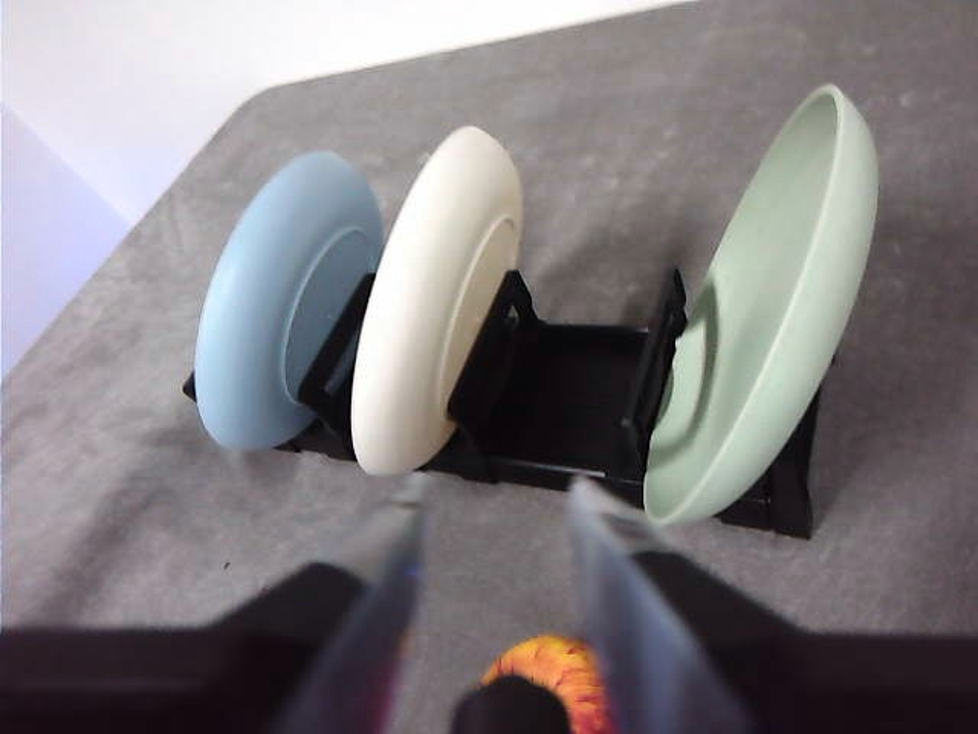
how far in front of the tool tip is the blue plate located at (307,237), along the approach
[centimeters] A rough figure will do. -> 28 cm
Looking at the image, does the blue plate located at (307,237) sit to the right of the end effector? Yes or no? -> no
